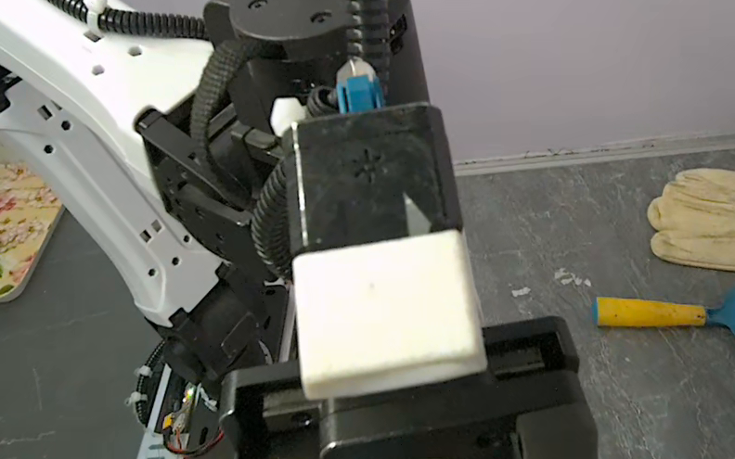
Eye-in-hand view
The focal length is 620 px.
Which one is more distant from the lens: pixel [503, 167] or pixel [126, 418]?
pixel [503, 167]
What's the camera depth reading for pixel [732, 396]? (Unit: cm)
53.4
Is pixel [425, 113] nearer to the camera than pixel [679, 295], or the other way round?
pixel [425, 113]
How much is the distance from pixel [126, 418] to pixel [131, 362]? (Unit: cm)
5.8
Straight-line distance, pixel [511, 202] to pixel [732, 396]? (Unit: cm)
29.1
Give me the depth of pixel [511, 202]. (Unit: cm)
72.0
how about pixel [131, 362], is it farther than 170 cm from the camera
no
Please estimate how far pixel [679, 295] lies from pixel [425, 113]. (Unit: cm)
57.2
